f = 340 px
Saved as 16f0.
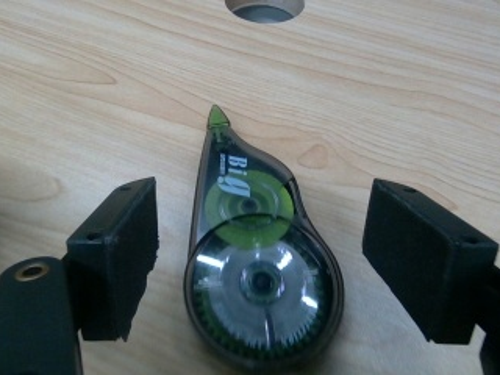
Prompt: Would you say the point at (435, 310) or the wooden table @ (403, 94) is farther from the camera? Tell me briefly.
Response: The wooden table @ (403, 94), I'd say.

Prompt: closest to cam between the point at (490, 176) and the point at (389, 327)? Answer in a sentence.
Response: That would be the point at (389, 327).

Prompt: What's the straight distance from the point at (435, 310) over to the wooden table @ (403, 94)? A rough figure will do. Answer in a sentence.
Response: I get 129 mm.

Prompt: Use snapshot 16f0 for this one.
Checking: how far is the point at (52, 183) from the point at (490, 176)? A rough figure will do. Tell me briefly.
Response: Around 183 mm.

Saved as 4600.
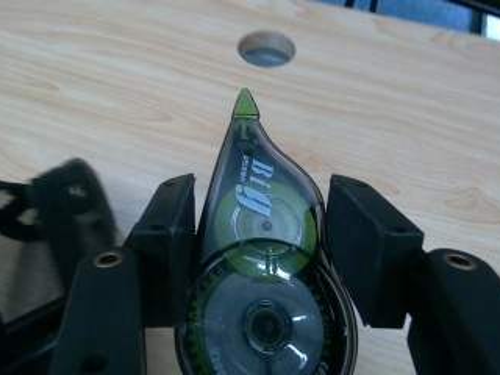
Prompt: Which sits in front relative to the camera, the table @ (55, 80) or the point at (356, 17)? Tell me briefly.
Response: Closer: the table @ (55, 80)

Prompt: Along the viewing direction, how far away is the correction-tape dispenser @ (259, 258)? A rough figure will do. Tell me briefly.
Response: About 82 mm from the camera.

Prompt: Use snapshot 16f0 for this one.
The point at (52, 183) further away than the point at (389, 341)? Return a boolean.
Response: True

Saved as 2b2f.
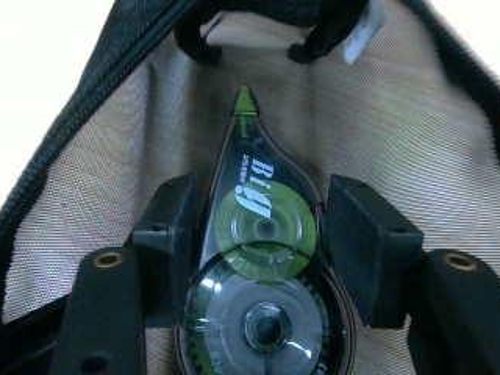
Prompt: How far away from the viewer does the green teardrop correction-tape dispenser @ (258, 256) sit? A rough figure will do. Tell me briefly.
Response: 86 mm or so.

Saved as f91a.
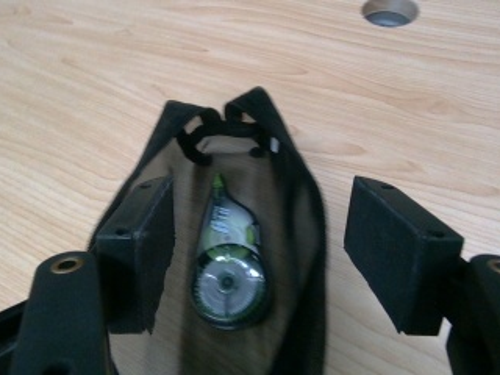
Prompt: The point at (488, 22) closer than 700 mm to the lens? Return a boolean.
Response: True

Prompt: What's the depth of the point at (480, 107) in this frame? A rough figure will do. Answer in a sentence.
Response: It's 258 mm away.

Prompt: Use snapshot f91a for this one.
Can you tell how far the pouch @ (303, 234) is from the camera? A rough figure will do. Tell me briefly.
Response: 218 mm.

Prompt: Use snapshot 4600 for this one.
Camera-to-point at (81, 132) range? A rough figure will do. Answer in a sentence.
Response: Its depth is about 236 mm.

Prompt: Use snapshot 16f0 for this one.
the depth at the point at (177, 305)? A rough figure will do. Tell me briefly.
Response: Estimated at 112 mm.

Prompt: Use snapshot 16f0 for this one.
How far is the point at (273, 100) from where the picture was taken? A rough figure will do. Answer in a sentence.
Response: That's 166 mm.

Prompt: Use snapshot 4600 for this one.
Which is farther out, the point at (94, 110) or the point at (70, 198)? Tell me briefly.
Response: Farther: the point at (94, 110)

